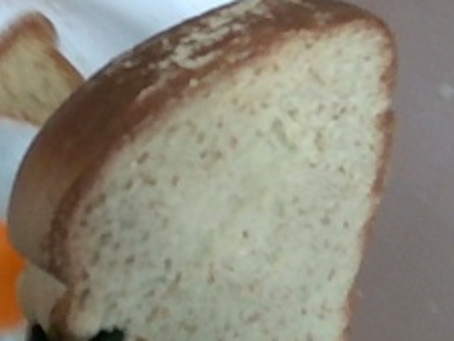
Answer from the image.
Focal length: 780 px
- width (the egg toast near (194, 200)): 8.4 cm
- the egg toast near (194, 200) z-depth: 15.4 cm
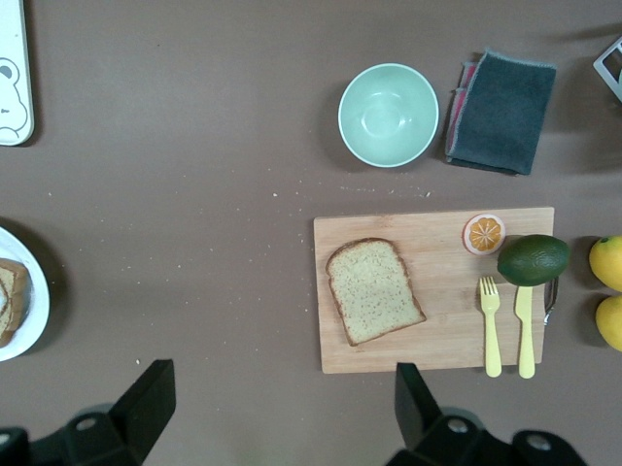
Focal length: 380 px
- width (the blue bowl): 12.0 cm
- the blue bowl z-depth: 48.2 cm
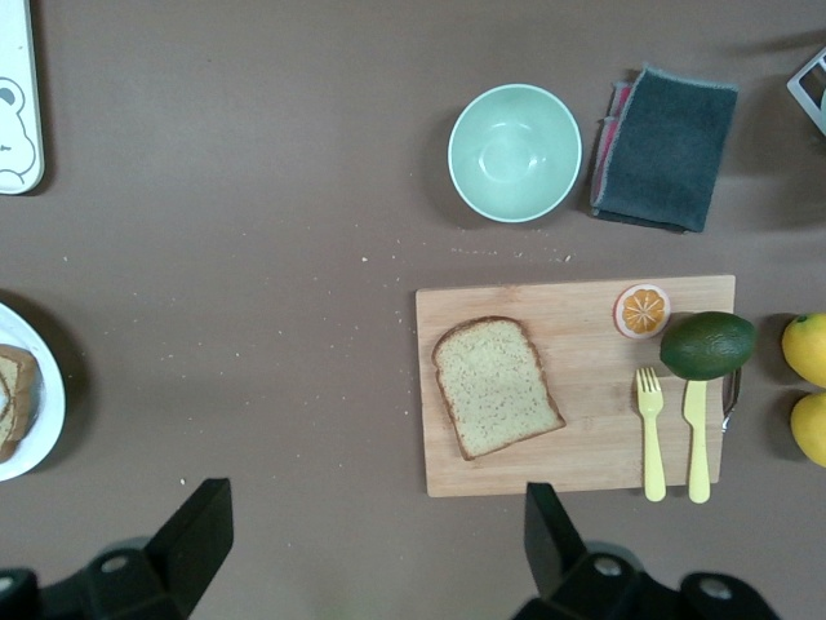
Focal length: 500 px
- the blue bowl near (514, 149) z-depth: 48.5 cm
